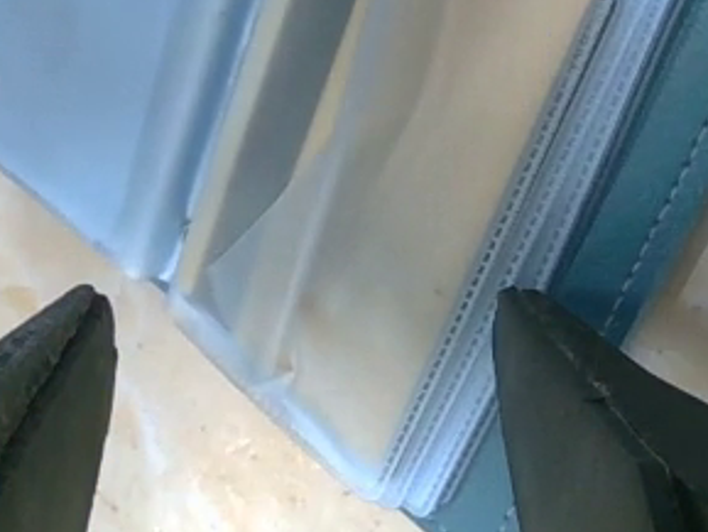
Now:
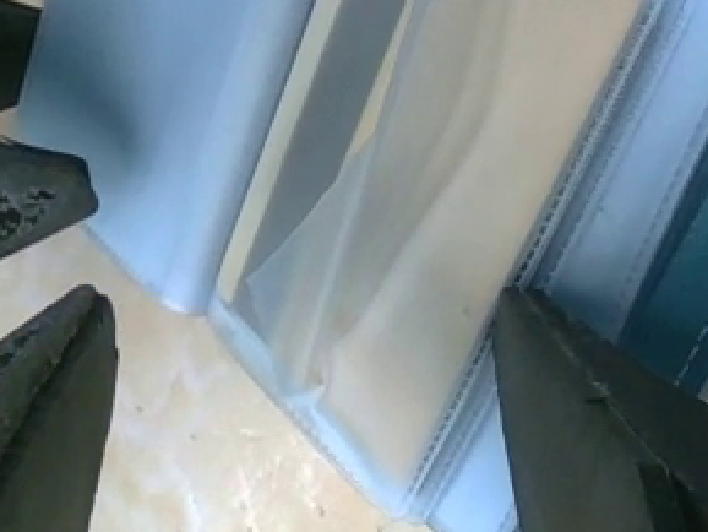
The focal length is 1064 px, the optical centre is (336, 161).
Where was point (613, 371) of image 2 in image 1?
on the gripper
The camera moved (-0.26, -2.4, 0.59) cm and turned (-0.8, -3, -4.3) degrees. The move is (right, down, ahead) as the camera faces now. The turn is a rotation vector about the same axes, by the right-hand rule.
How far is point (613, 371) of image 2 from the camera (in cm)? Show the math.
Match in image 1: it moves with the camera, so can't triangulate
Depth ~ 10.9 cm
